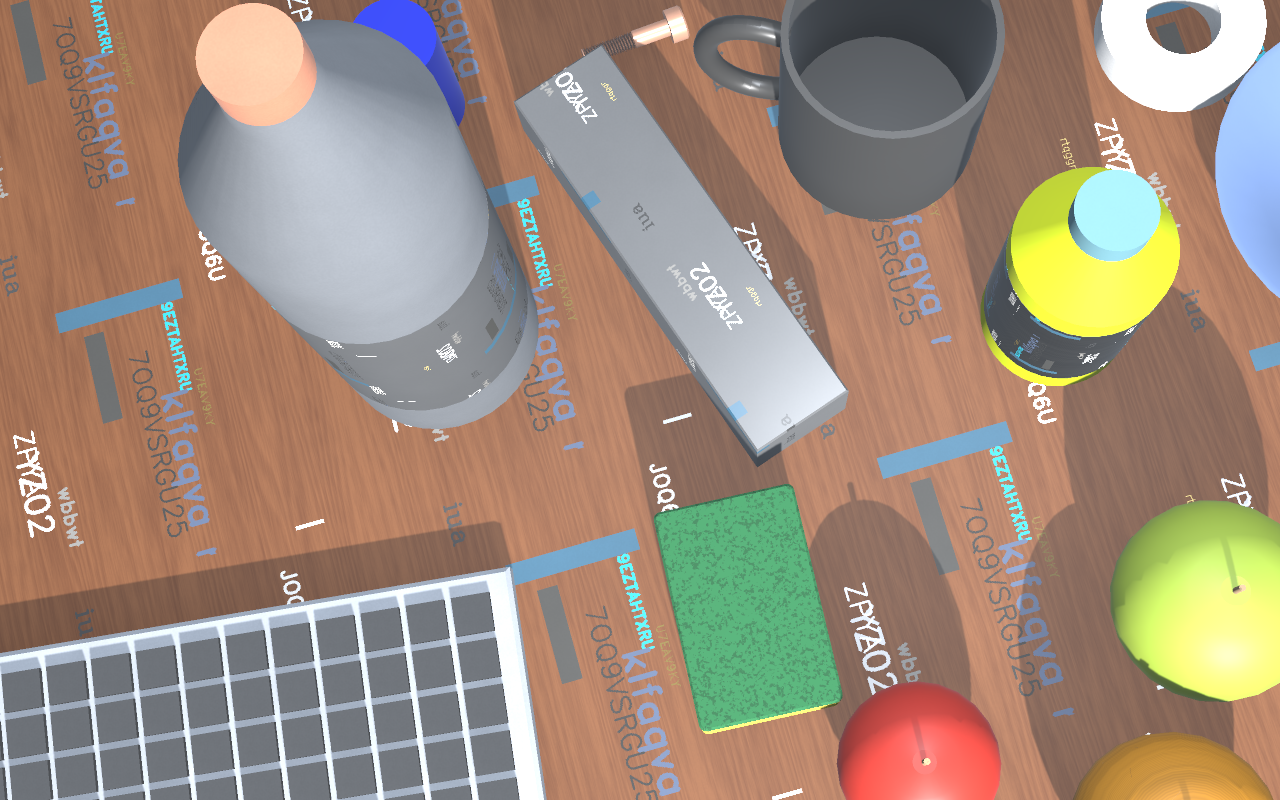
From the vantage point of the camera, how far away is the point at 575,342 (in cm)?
81.7

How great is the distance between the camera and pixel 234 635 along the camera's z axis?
2.566 feet

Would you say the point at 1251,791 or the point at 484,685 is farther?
the point at 484,685

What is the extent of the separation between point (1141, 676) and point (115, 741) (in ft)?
1.385

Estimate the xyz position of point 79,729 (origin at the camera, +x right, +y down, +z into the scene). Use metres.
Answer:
(-0.231, 0.136, 0.778)

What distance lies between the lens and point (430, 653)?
77.6 centimetres

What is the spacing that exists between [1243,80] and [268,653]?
0.475m

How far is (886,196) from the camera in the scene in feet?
2.586

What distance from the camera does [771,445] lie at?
771mm

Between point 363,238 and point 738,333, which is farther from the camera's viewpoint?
point 738,333

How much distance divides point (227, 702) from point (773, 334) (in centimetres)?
27.1

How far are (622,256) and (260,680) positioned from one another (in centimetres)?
23.0

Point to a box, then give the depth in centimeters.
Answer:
[681, 256], 78.3 centimeters

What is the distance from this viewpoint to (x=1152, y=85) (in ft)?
2.640

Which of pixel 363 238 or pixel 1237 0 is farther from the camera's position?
pixel 1237 0

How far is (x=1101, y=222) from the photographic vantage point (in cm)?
66.3

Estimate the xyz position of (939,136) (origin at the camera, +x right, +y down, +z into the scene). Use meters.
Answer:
(0.115, -0.102, 0.728)

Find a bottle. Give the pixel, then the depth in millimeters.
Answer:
(357, 212), 568 millimeters

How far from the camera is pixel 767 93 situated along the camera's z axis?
80.6cm
